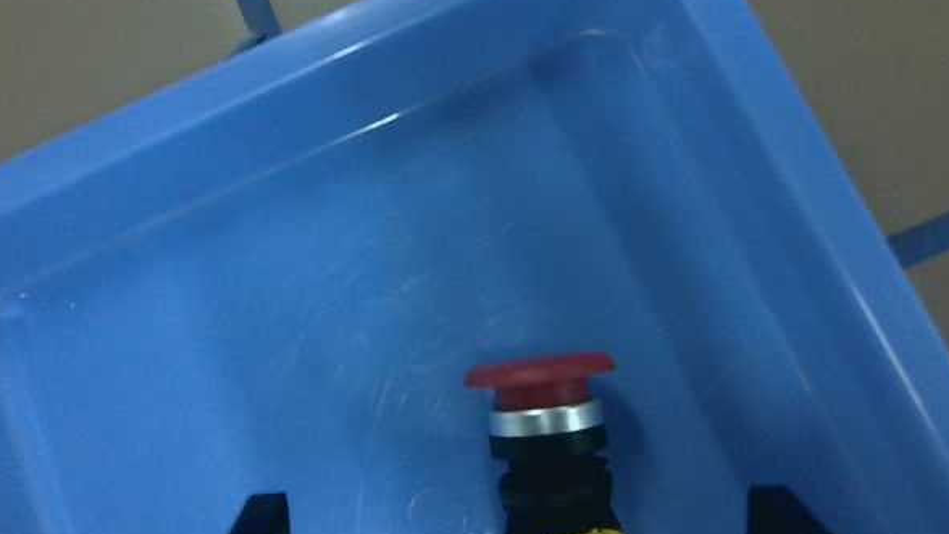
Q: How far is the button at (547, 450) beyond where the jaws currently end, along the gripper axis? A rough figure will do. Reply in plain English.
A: The fingertips would come level with the button at (547, 450) after a forward move of 0.02 meters.
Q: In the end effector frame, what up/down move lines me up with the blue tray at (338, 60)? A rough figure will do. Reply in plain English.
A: According to the wrist camera, the blue tray at (338, 60) sits relative to the claw's center line at 0.10 meters up.
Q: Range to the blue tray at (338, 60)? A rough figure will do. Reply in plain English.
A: The z-distance from the camera to the blue tray at (338, 60) is 0.20 meters.
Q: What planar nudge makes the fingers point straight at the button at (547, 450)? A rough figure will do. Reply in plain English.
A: To line the gripper up with the button at (547, 450), it should move 0.01 meters right and 0.01 meters up.
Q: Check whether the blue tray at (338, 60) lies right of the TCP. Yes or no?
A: no
